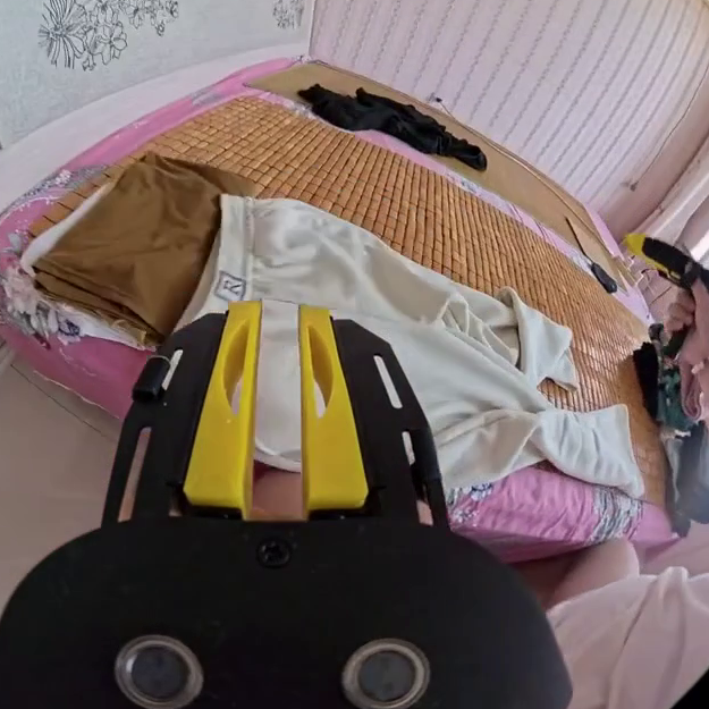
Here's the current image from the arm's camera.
Pixel (429, 298) is farther from the camera than pixel (131, 211) by 16 centimetres.
Along the camera's viewing axis, pixel (461, 259) is 77 centimetres out.
Along the camera's viewing axis, pixel (538, 514) is 52 centimetres out.
For pixel (267, 201) versus pixel (42, 262), the deeper object is pixel (267, 201).
The camera is separated from pixel (103, 402) by 49 centimetres.
